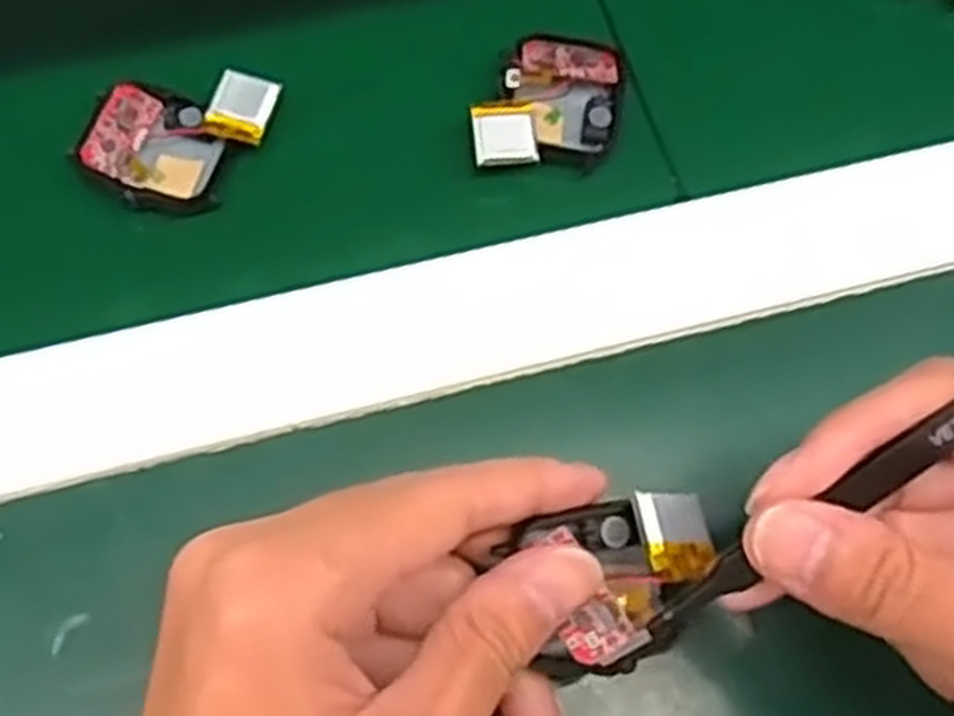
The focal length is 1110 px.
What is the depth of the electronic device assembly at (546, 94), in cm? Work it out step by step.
Endpoints: (468, 112), (620, 112)
Real span ≈ 4.8 cm
Apparent span = 620 - 468 = 152 px
Distance from the camera = focal length × real span / apparent span = 1110 × 4.8 / 152 = 35.1 cm
